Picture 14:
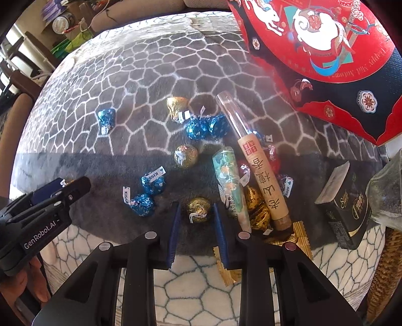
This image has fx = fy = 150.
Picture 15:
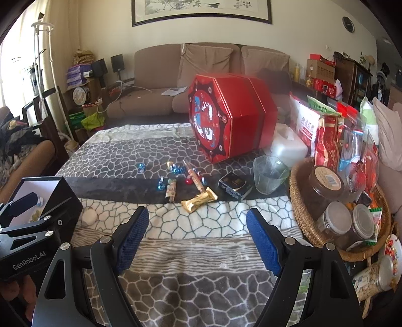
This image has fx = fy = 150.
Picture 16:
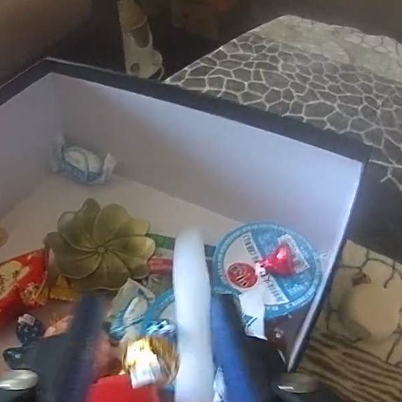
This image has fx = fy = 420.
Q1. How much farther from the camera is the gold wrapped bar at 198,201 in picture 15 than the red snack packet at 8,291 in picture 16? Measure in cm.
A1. 7.1

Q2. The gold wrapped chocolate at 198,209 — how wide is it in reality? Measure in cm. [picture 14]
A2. 1.8

